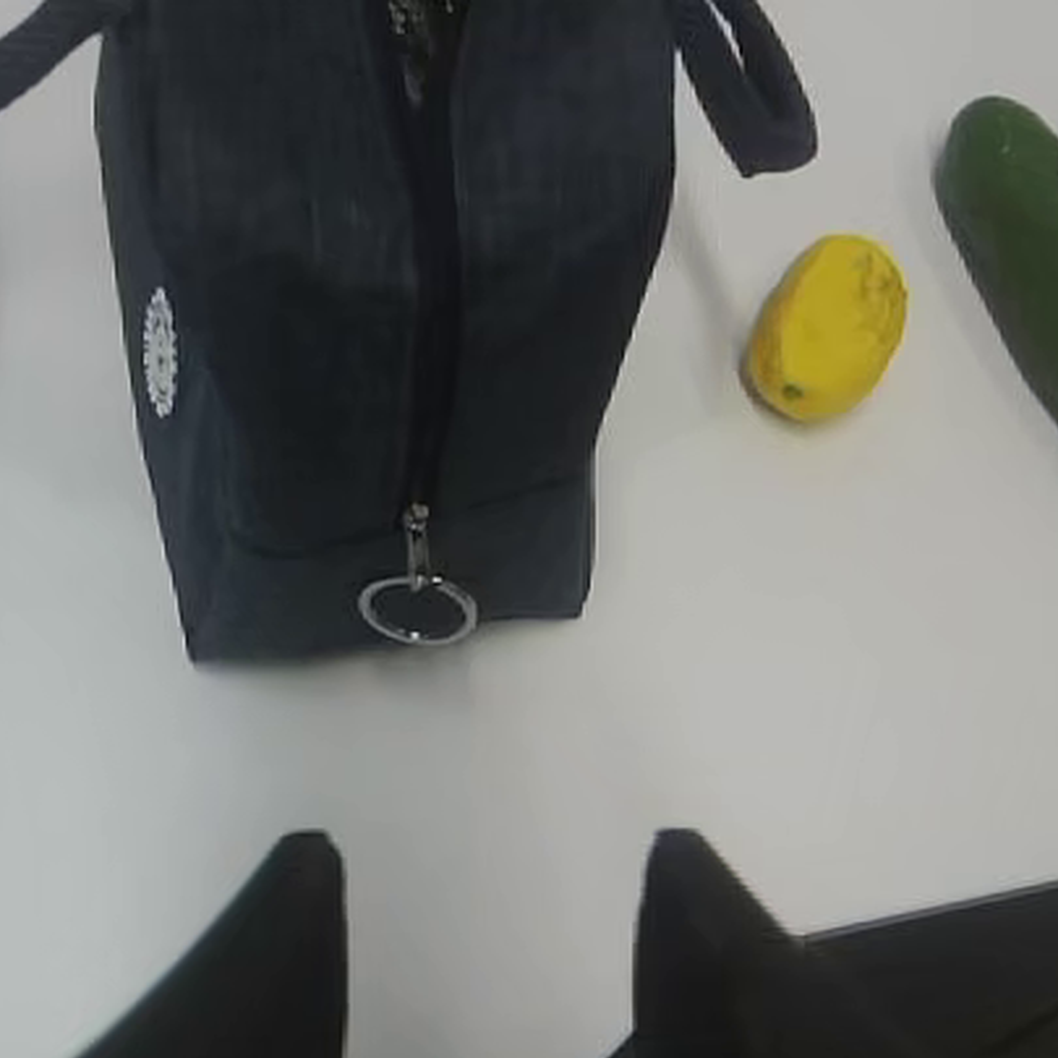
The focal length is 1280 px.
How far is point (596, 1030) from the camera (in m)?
0.38
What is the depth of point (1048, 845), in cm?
42.1
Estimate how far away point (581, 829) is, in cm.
40.6
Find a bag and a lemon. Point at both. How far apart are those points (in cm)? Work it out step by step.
Bag: pixel (393, 207), depth ≈ 27.1 cm
Lemon: pixel (832, 325), depth ≈ 46.0 cm
Gap in the image plane ≈ 14.6 cm
Depth gap = 46.0 − 27.1 = 18.9 cm
Distance = √(gap in the image plane² + depth gap²) = √(14.6² + 18.9²) = 23.9 cm
